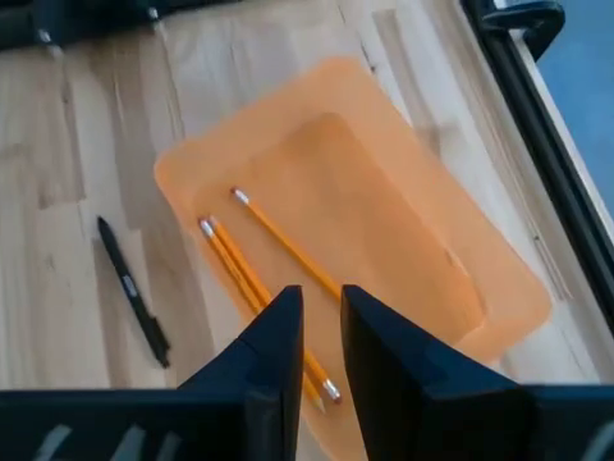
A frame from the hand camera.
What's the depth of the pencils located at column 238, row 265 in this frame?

around 13.5 in

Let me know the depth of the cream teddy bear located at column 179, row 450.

not in this picture

